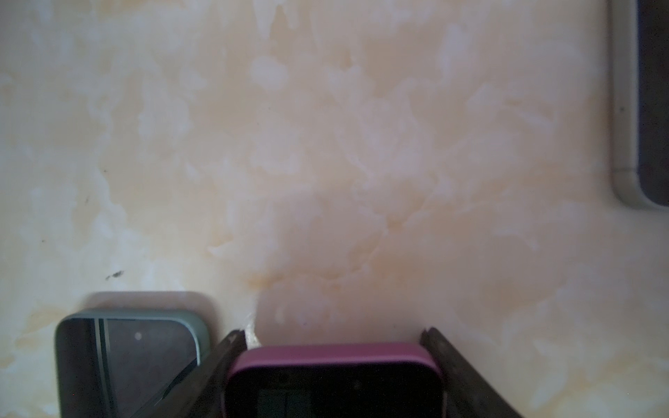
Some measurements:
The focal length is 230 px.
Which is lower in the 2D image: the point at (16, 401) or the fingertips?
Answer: the point at (16, 401)
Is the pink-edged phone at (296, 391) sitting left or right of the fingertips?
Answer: left
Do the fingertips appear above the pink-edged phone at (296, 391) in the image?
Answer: yes
